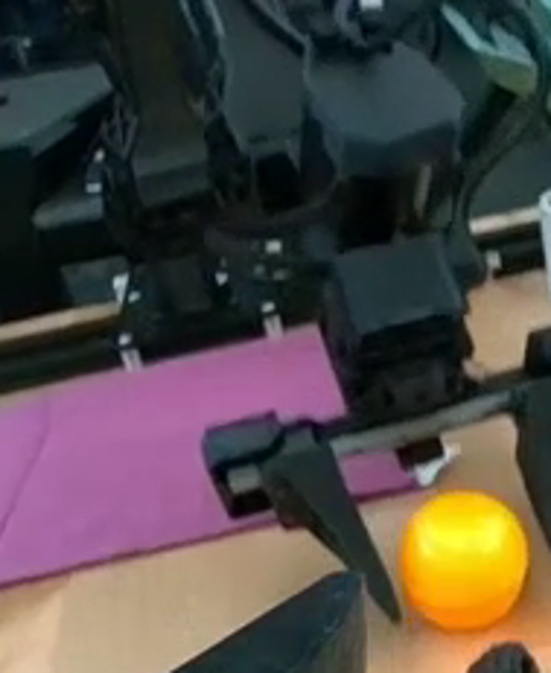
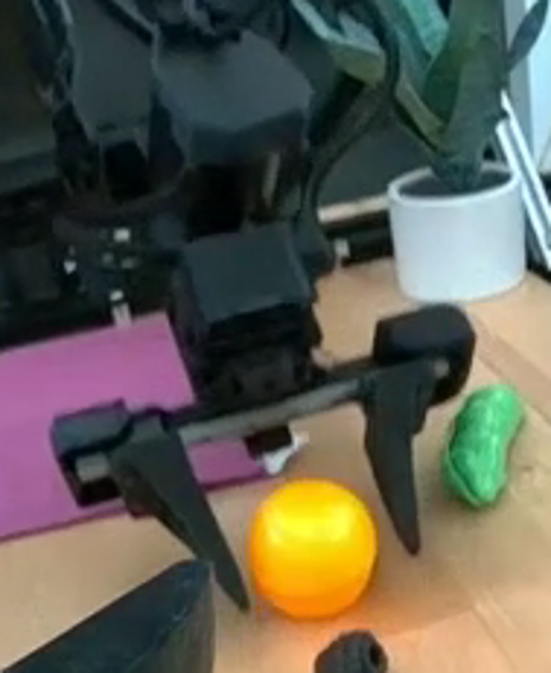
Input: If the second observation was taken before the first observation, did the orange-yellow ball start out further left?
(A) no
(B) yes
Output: B
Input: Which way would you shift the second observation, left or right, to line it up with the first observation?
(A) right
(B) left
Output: A
